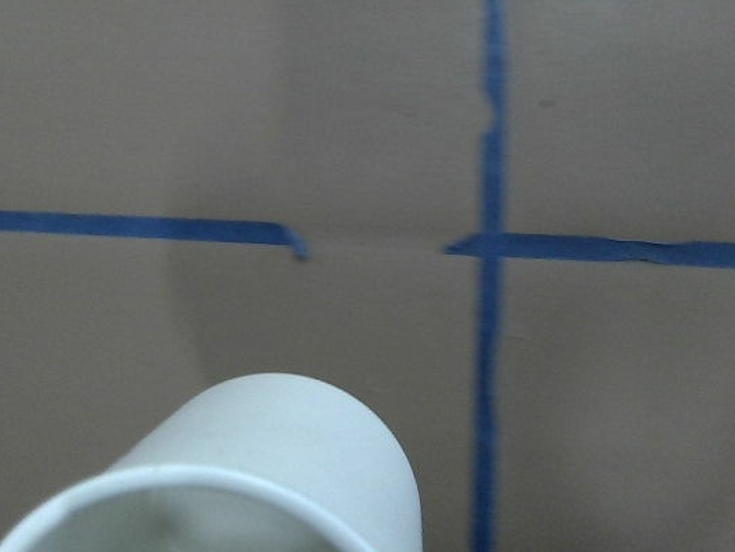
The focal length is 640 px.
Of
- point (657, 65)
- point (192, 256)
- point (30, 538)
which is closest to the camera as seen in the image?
point (30, 538)

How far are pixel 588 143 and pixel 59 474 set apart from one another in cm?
28.4

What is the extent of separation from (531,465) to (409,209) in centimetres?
11.9

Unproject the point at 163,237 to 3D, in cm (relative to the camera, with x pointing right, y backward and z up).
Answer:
(-9.4, -29.0, 1.8)

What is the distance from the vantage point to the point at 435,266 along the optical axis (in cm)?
27.1

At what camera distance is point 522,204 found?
0.264 meters

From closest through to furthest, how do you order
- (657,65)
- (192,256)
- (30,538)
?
(30,538) → (657,65) → (192,256)

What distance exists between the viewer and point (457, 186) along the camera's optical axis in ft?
0.878

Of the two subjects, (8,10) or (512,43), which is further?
(8,10)

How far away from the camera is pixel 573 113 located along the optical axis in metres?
0.259

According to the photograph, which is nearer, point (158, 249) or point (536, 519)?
point (536, 519)

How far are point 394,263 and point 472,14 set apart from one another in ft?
0.355

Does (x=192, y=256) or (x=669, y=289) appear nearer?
(x=669, y=289)

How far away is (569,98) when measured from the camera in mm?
259

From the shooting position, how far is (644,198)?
25.6 cm

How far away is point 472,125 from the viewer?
0.265 meters

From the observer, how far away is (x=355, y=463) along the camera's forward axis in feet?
0.453

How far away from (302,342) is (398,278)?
51 millimetres

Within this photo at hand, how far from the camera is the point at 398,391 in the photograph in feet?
0.905

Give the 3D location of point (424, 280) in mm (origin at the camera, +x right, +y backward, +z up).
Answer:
(24, -272, -2)

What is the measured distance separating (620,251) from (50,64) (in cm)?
26.9

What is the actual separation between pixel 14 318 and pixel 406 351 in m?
0.190

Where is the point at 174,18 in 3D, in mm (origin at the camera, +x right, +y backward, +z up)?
(-87, -285, 116)
